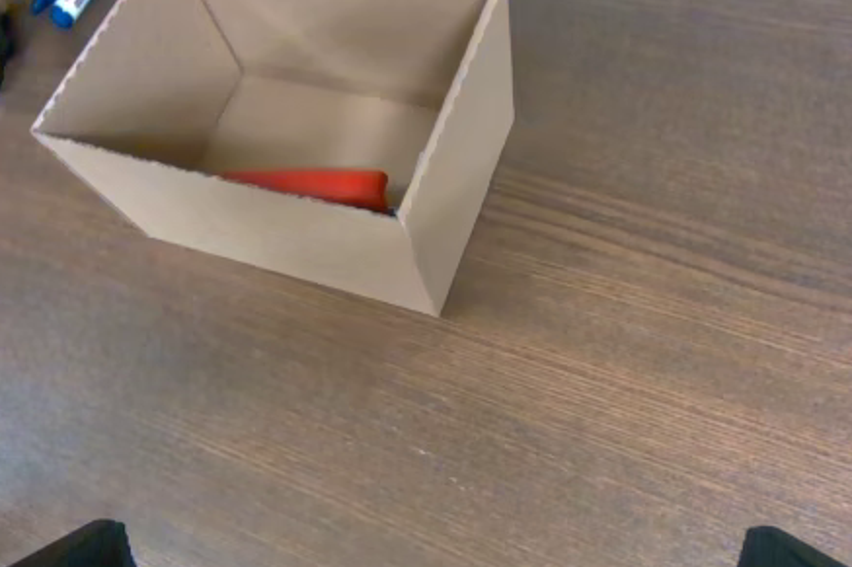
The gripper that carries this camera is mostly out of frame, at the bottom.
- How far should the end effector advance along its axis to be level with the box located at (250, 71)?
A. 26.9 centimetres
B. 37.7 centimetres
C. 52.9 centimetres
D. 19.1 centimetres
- B
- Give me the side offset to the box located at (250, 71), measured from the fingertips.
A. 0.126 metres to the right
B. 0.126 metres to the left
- B
